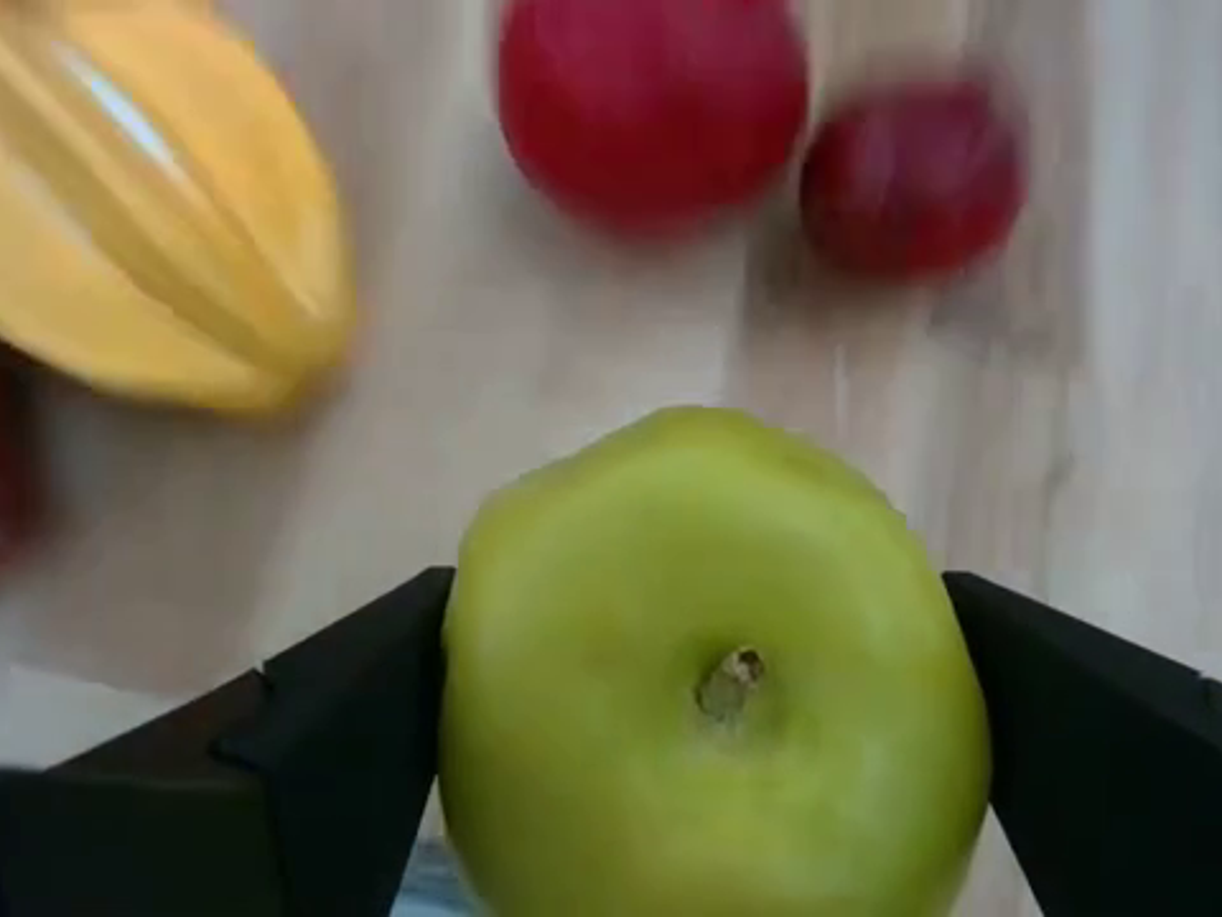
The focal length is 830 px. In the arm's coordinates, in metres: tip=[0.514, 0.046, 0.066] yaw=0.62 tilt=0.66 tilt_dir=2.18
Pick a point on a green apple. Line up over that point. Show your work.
Green apple: pixel (714, 676)
Going straight down, the gripper lands at: (703, 602)
Error right in the picture ~ -0.002 m
Error up in the picture ~ -0.011 m
Picture right, in the arm's axes = (cos(yaw), sin(yaw)) = (cos(0.62), sin(0.62)) = (0.814, 0.581)
Picture up, in the arm's axes = (-sin(yaw), cos(yaw)) = (-0.581, 0.814)
Move = error right * picture right + error up * picture up = -0.002 * (0.814, 0.581) + (-0.011) * (-0.581, 0.814) = (0.005, -0.010) m
Goal = tip + move = (0.514, 0.046) + (0.005, -0.010) = (0.519, 0.036) m
Distance to move = sqrt(0.005**2 + (-0.010)**2) = 0.011 m
Already lined up (within 0.02 m)? 0.011 < 0.02, so yes
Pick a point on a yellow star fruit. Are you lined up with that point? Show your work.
Yellow star fruit: pixel (128, 217)
Going straight down, the gripper lands at: (703, 602)
Error right in the picture ~ -0.104 m
Error up in the picture ~ 0.074 m
Picture right, in the arm's axes = (cos(yaw), sin(yaw)) = (cos(0.62), sin(0.62)) = (0.814, 0.581)
Picture up, in the arm's axes = (-sin(yaw), cos(yaw)) = (-0.581, 0.814)
Move = error right * picture right + error up * picture up = -0.104 * (0.814, 0.581) + 0.074 * (-0.581, 0.814) = (-0.128, 0.000) m
Goal = tip + move = (0.514, 0.046) + (-0.128, 0.000) = (0.386, 0.046) m
Distance to move = sqrt((-0.128)**2 + 0.000**2) = 0.128 m
Lined up (within 0.02 m)? 0.128 >= 0.02, so no
